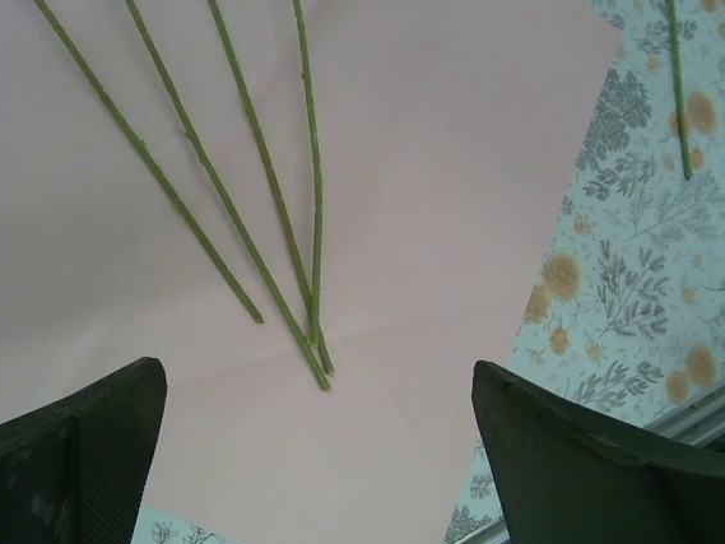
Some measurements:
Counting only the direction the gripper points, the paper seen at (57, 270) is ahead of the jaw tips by 11 centimetres.
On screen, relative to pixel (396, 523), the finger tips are higher.
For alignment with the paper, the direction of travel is left.
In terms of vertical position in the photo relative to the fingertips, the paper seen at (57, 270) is further up.
